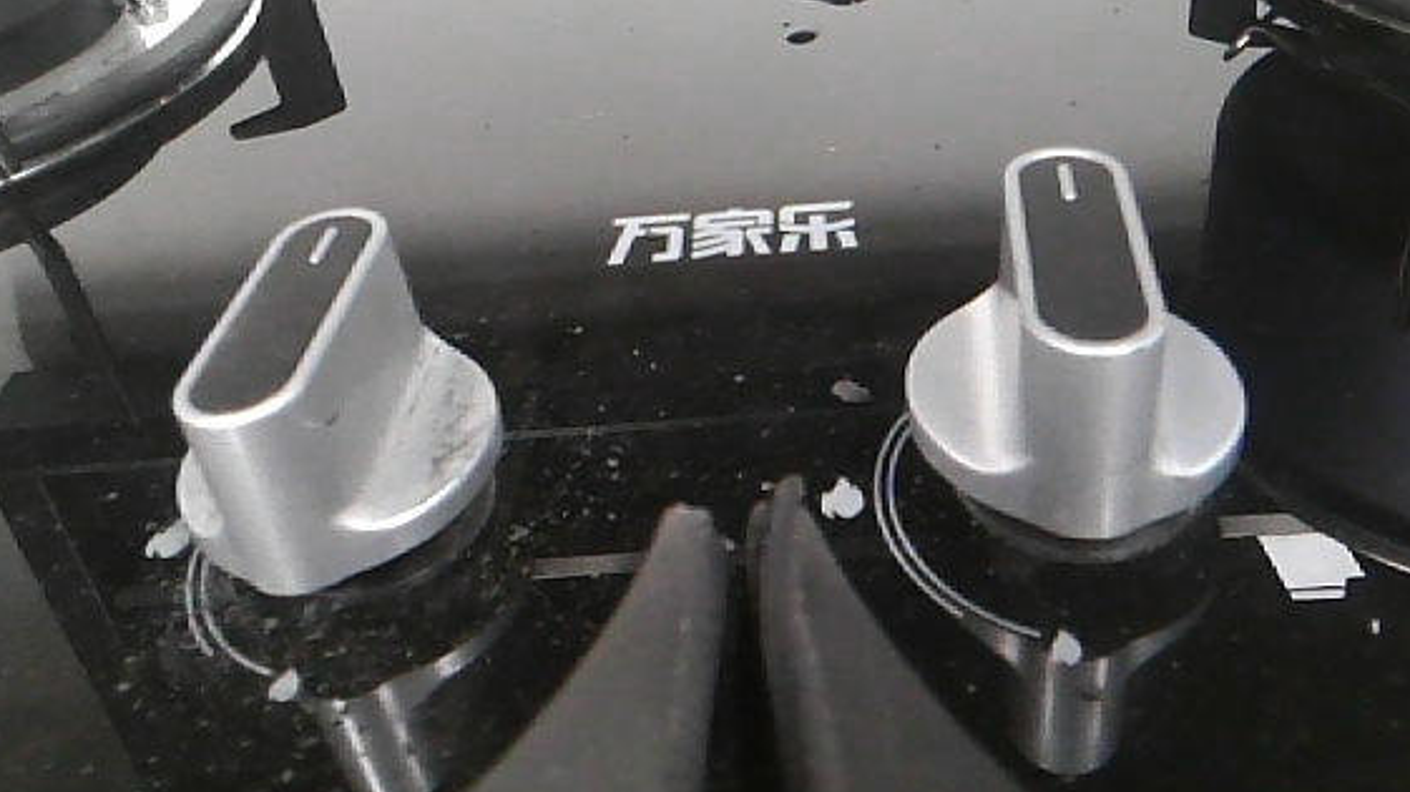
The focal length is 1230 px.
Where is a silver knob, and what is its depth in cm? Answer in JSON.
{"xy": [340, 428], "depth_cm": 14.8}
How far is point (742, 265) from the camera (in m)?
0.219
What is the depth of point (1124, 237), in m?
0.148
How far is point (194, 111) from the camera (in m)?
0.299
